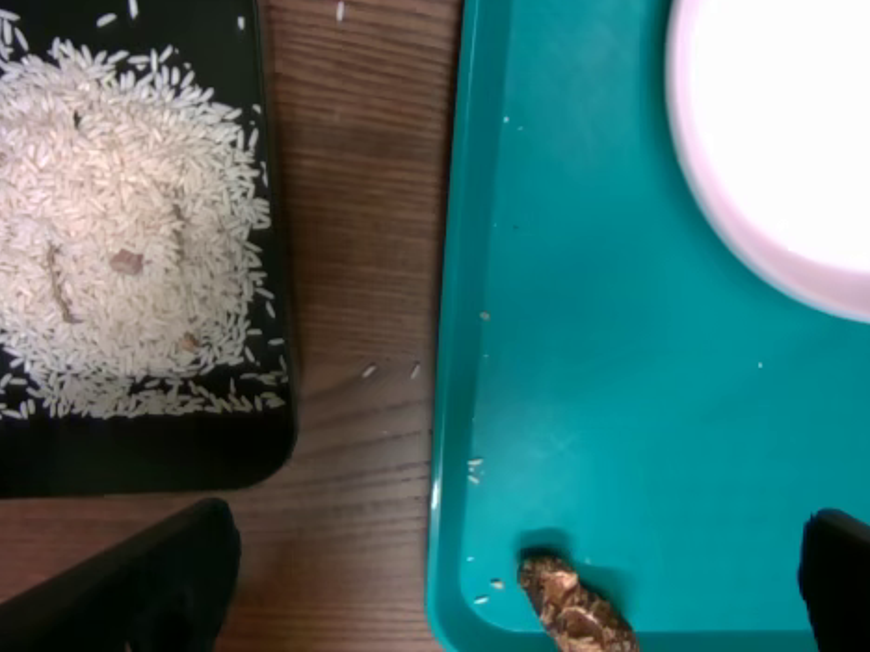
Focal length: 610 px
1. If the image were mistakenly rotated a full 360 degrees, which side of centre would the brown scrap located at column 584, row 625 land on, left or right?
Right
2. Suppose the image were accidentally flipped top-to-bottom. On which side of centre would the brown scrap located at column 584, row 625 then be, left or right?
Right
